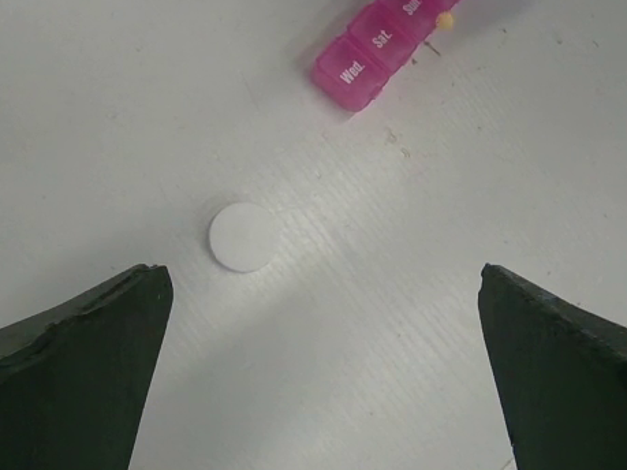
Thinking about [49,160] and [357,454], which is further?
[357,454]

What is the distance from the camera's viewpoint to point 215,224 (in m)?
0.299

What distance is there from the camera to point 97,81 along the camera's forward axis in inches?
11.50

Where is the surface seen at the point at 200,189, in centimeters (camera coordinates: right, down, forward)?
(-6.3, -2.6, 30.0)

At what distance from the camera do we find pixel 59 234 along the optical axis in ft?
0.925

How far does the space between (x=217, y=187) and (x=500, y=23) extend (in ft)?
0.721

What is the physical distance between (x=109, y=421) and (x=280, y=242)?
7.82 inches

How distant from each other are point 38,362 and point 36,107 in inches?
9.51

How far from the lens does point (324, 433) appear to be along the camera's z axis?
1.000 ft

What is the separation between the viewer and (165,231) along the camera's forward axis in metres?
0.294

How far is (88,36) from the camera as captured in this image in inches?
11.52

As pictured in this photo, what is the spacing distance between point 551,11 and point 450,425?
0.934 feet

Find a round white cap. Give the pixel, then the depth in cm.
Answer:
(241,239), 30.2 cm

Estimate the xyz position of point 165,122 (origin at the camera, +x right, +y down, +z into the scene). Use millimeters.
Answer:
(-83, -63, 299)

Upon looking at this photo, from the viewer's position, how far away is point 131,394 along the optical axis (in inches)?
4.98

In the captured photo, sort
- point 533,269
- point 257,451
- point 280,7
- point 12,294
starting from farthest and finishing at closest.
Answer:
point 533,269, point 280,7, point 257,451, point 12,294

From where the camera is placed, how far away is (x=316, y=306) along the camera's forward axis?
0.309 meters

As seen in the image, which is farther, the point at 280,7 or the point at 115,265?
the point at 280,7

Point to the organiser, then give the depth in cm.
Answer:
[403, 15], 31.2 cm
